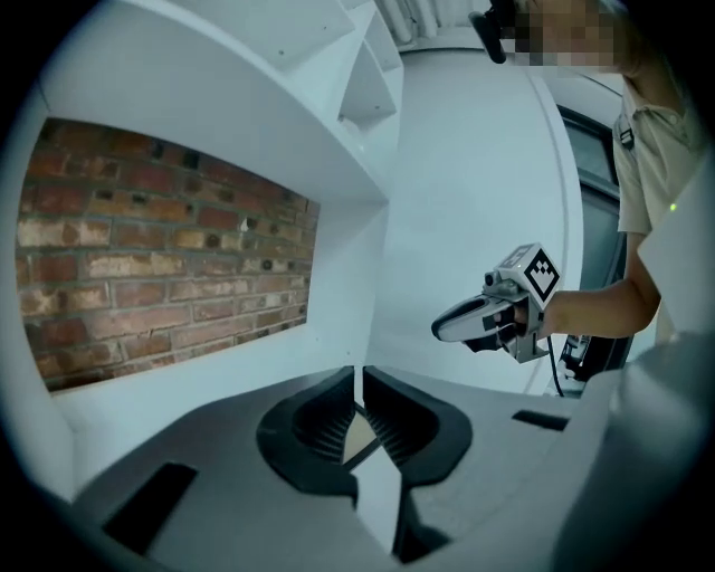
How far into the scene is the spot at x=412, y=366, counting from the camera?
Maybe 29.7 in.
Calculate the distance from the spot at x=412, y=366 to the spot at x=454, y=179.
That's roughly 35.4 in.
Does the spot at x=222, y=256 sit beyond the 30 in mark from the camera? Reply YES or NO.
NO
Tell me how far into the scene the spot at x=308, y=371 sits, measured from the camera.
It's about 17.5 in away.
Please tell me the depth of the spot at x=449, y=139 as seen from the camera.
Around 24.0 in.
